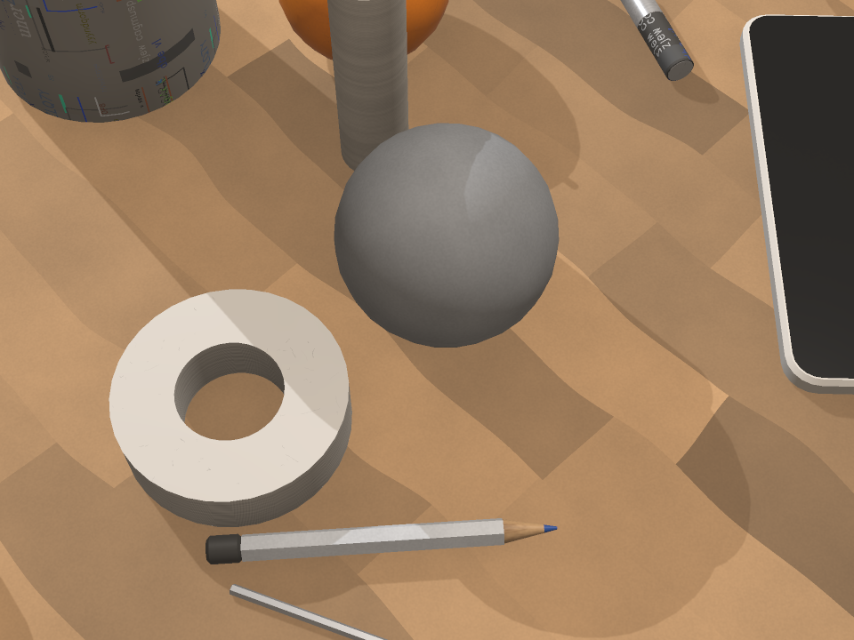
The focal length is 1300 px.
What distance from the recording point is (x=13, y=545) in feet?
1.222

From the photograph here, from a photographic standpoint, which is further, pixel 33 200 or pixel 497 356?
pixel 33 200

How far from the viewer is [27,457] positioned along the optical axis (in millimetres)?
386

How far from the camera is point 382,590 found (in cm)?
36.6

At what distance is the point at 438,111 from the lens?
0.453 m

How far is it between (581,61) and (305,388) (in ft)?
0.556

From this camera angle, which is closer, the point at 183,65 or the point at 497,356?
the point at 497,356

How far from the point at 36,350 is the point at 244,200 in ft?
0.275

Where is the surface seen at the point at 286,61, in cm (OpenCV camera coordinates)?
(-5.1, -9.3, 46.5)

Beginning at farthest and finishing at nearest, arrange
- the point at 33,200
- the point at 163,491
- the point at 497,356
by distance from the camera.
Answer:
the point at 33,200 → the point at 497,356 → the point at 163,491

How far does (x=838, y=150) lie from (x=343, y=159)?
0.545 ft

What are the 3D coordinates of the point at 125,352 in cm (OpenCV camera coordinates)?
(-8.9, 1.0, 38.3)

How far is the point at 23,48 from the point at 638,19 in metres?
0.212

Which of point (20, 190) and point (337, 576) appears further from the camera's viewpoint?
point (20, 190)

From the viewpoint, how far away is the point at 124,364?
14.99 inches

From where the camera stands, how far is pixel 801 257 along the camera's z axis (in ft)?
1.354

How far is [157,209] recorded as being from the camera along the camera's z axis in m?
0.432

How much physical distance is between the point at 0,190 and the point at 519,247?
0.613 ft

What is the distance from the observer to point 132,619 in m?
0.361

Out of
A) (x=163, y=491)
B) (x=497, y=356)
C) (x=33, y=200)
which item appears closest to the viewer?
(x=163, y=491)

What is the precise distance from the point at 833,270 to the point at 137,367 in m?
0.218

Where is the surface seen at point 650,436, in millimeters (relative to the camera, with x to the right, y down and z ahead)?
(67, 35, 390)

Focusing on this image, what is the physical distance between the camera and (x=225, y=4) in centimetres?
47.9
